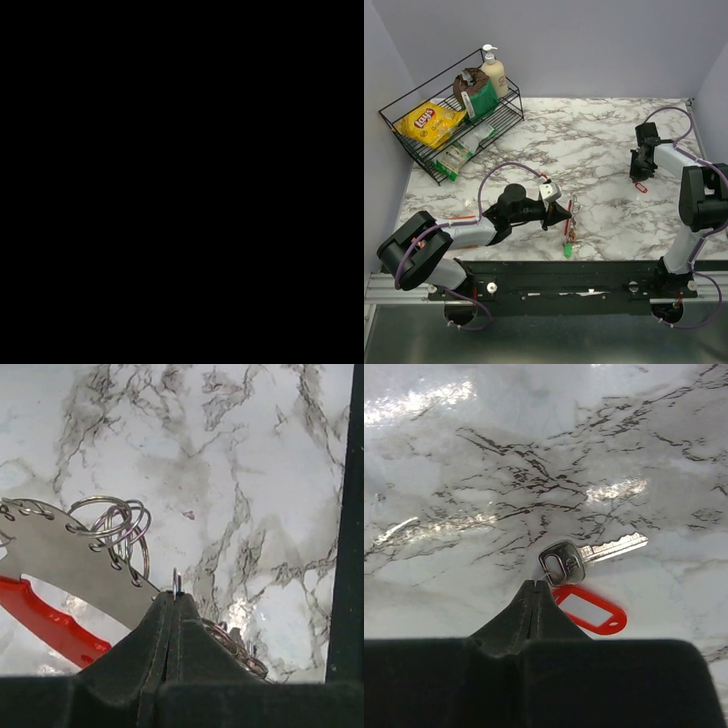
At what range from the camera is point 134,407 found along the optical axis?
1.081 feet

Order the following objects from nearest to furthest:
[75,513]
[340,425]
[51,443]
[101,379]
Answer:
[75,513] → [51,443] → [101,379] → [340,425]

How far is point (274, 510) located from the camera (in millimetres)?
311

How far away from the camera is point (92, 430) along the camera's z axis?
0.31m

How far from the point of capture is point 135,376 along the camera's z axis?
0.34m

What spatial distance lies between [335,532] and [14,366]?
0.27 metres

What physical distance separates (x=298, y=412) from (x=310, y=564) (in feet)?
0.48

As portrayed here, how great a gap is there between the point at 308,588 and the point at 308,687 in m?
0.27

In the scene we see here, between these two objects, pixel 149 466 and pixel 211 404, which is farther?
pixel 211 404

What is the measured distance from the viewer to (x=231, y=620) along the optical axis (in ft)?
0.87

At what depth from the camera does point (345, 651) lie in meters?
0.27

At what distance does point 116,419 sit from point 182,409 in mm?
53

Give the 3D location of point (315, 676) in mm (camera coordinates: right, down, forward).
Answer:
(81, 79, 258)

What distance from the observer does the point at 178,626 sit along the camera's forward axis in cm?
11.0

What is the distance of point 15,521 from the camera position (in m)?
0.16

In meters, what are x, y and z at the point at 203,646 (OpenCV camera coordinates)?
(0.005, 0.022, 0.095)

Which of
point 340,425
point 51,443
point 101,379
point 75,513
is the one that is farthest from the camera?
point 340,425

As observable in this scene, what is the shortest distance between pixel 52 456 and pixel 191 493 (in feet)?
0.32

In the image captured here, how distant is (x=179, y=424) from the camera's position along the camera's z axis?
331 millimetres

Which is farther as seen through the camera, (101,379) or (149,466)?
(101,379)

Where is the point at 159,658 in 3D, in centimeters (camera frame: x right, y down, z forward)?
(-0.5, 2.3, 8.9)

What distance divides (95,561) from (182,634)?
0.07 meters
